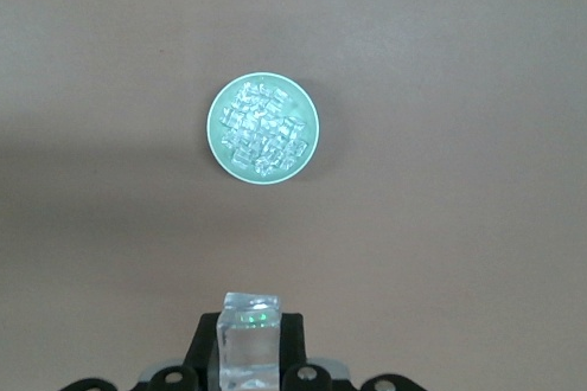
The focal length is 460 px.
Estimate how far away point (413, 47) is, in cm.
58.0
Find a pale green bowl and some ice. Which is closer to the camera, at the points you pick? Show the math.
Pale green bowl: at (304, 109), depth ≈ 57.4 cm
Ice: at (250, 316), depth ≈ 14.9 cm
Compare the depths: 14.9 < 57.4
Closer: ice
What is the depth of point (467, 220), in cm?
62.1
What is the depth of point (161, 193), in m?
0.625
